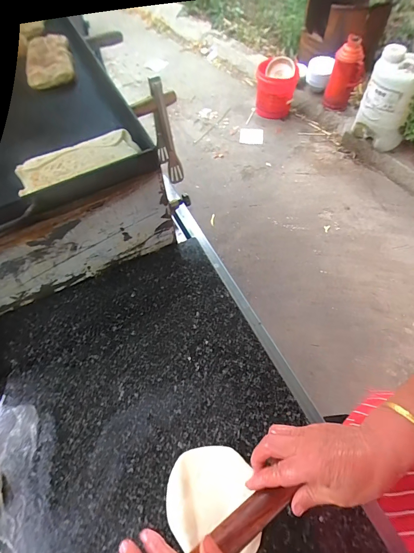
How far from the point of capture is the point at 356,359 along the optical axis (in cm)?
123.7

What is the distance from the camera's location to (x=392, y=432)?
306 millimetres

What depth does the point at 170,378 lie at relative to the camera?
460 mm

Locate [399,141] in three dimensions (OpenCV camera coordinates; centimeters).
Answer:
(100.7, -70.7, 165.0)

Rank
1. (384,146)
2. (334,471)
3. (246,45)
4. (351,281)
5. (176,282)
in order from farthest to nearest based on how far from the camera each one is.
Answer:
(246,45) → (384,146) → (351,281) → (176,282) → (334,471)

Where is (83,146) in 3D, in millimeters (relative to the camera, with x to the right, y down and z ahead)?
(-173, -182, 441)

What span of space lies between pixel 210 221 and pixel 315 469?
1.402m

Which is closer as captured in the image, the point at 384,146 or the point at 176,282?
the point at 176,282

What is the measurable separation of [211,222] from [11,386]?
1.282 meters

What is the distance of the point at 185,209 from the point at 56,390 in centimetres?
41.6

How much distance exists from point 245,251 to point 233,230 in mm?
149

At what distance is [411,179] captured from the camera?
1673mm

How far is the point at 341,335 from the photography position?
130.0 centimetres

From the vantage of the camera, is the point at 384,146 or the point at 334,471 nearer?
the point at 334,471

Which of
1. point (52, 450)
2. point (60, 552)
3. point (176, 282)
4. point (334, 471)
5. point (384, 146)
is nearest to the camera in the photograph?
point (334, 471)

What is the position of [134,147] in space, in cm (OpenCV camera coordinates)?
(-10.2, -18.1, 44.1)

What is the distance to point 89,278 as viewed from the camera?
558 millimetres

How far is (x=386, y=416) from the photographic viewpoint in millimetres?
318

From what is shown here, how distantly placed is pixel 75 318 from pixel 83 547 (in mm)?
297

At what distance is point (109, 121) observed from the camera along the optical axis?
50.5 cm

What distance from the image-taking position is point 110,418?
1.424ft

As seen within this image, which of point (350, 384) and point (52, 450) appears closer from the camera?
point (52, 450)

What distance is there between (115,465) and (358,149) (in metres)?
2.048
